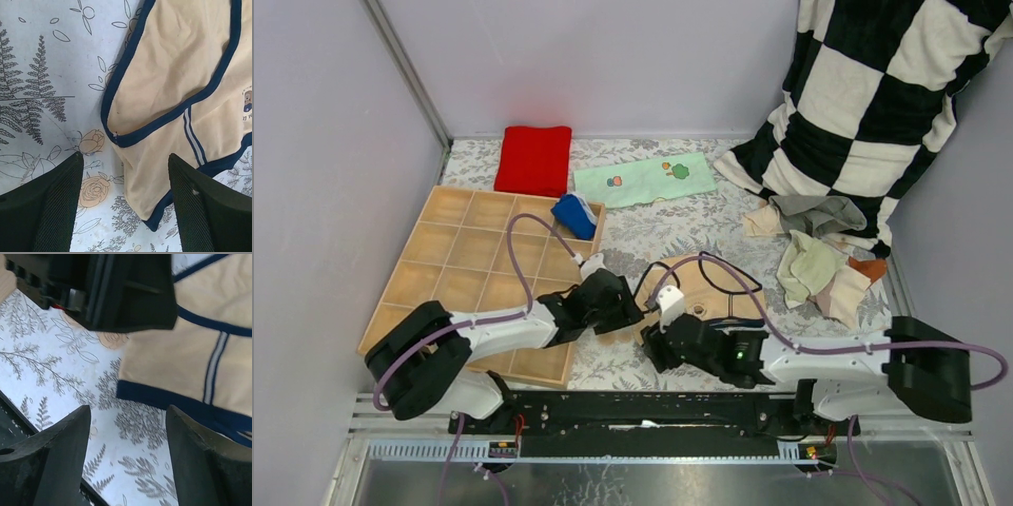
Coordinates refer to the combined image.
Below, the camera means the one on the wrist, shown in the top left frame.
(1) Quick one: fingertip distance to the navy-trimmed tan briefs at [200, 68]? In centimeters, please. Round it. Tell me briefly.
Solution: About 9 cm straight-line.
